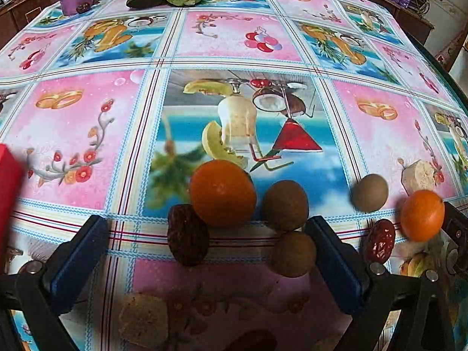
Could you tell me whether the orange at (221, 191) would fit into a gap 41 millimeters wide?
yes
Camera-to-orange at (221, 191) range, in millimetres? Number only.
93
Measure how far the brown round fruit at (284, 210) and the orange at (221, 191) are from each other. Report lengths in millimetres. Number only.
32
